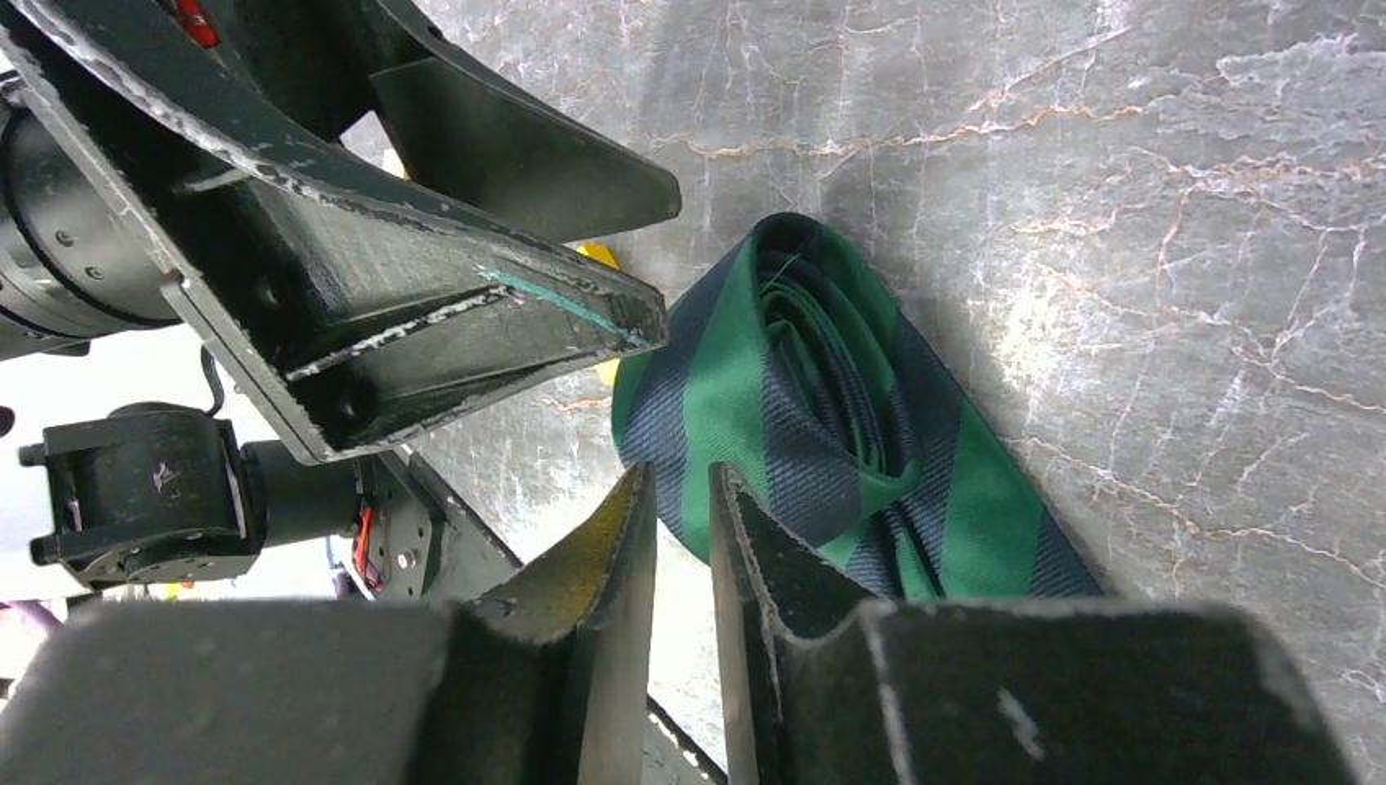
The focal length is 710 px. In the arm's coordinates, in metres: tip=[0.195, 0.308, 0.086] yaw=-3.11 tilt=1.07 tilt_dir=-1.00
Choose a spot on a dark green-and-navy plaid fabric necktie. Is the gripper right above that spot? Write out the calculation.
Dark green-and-navy plaid fabric necktie: at (796, 385)
Spot straight below the gripper: (867, 444)
Error right in the picture ≈ 0.017 m, after correcting for the viewing angle (in raw pixels, the point is left of the landing spot)
Error up in the picture ≈ 0.018 m
Picture right, in the arm's axes = (cos(yaw), sin(yaw)) = (cos(-3.11), sin(-3.11)) = (-1.000, -0.032)
Picture up, in the arm's axes = (-sin(yaw), cos(yaw)) = (0.032, -1.000)
Move = error right × picture right + error up × picture up = 0.017 × (-1.000, -0.032) + 0.018 × (0.032, -1.000) = (-0.016, -0.019) m
Target = tip + move = (0.195, 0.308) + (-0.016, -0.019) = (0.179, 0.289) m
Length of the move = √((-0.016)² + (-0.019)²) = 0.025 m
Lined up (within 0.02 m)? 0.025 ≥ 0.02, so no
